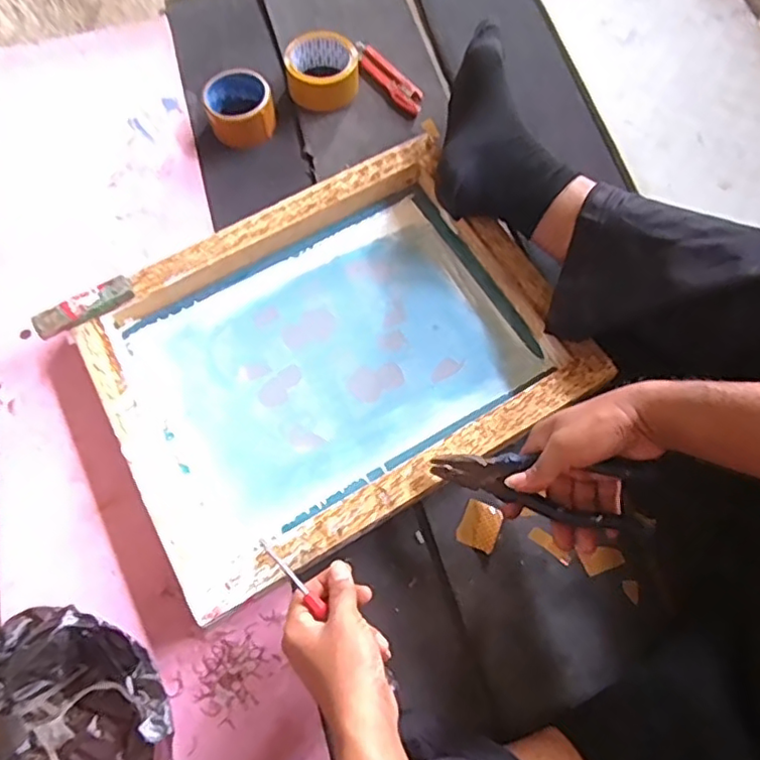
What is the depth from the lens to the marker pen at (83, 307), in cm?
65.9
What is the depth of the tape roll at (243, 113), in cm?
79.3
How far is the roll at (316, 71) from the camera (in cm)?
81.6
